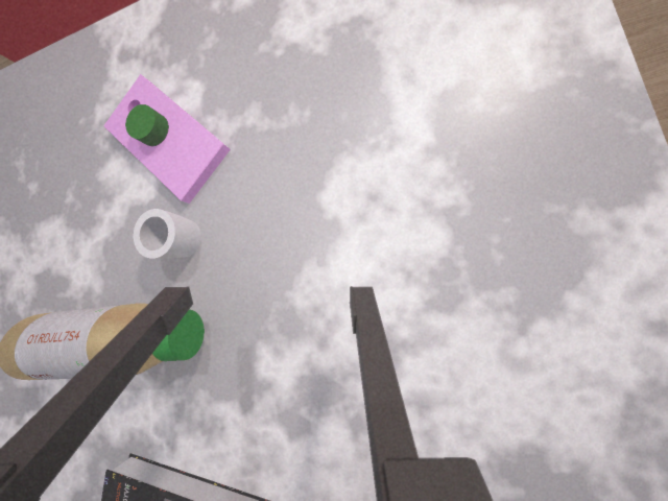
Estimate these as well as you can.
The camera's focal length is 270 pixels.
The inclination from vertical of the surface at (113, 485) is 90 degrees.
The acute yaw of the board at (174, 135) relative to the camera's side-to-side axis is 41 degrees.
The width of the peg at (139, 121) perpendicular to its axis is 2.5 centimeters.
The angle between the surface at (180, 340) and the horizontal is 90 degrees.
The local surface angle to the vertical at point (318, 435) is 90 degrees.
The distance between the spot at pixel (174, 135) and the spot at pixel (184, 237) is 8.0 centimeters.
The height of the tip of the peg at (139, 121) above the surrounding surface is 1.2 centimeters.
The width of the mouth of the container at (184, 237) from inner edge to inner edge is 2.2 centimeters.
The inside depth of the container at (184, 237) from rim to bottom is 2.4 centimeters.
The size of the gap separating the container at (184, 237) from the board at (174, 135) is 1.1 centimeters.
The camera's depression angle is 77 degrees.
